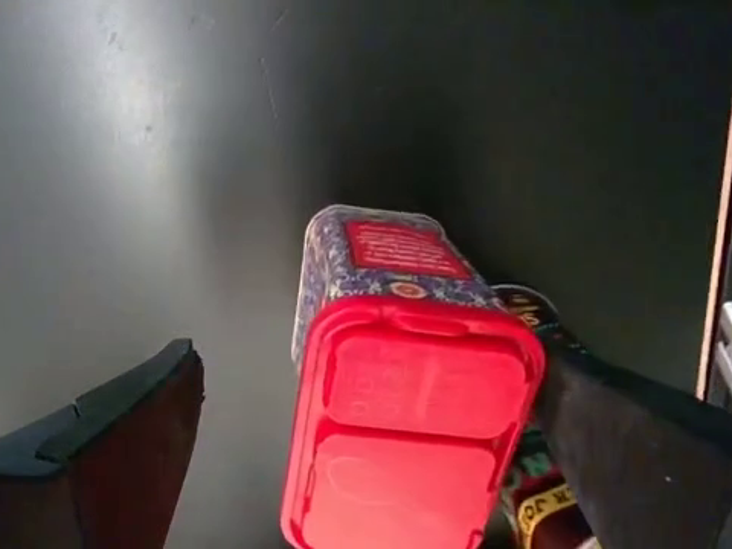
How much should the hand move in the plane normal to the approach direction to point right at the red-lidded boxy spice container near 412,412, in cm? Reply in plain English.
Lining up the fingers on the red-lidded boxy spice container near 412,412 means moving them 0.8 centimetres to the right and 0.2 centimetres down.
